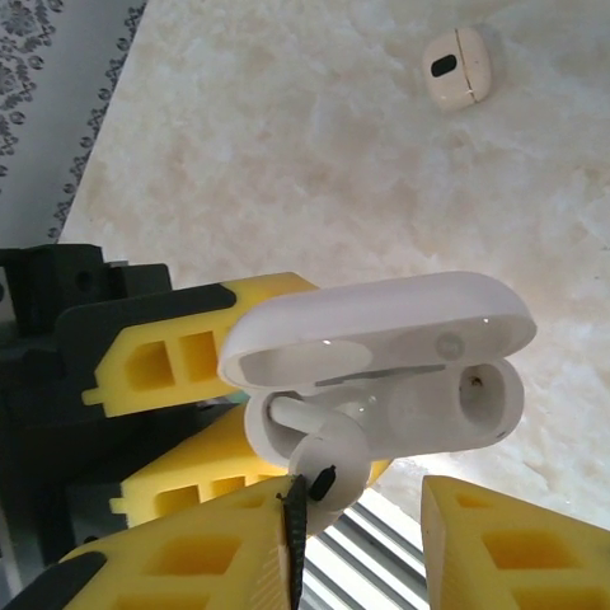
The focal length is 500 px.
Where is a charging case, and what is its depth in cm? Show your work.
Pixel: (402, 356)
Edge pixels: (245, 389), (511, 353)
Size in pixels = sqrt((511 - 245)**2 + (389 - 353)**2) = 268 px
Physical size ~ 5.4 cm
Depth = focal length * physical size / size in pixels = 500 * 5.4 / 268 = 10.1 cm
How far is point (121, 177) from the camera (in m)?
0.51
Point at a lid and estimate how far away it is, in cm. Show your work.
Pixel: (455, 318)
Edge pixels: (224, 350), (526, 309)
Size in pixels = sqrt((526 - 224)**2 + (350 - 309)**2) = 305 px
Physical size ~ 5.5 cm
Depth = focal length * physical size / size in pixels = 500 * 5.5 / 305 = 9.0 cm
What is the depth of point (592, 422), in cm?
32.2
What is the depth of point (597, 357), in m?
0.32
